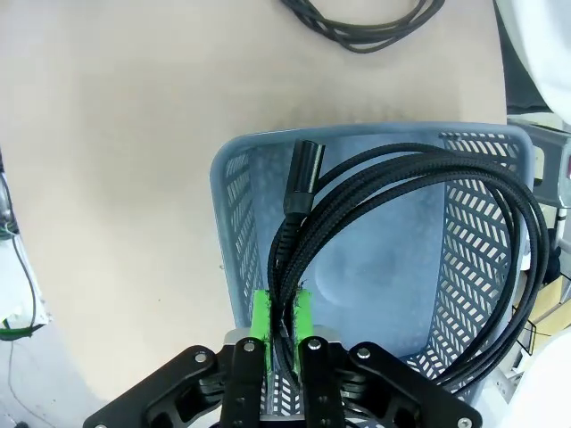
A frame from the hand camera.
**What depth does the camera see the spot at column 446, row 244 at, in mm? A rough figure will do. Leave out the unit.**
317

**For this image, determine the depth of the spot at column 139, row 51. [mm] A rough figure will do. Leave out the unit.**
260

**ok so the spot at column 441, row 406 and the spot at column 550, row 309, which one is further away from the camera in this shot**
spot at column 550, row 309

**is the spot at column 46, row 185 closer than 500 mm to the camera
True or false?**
True

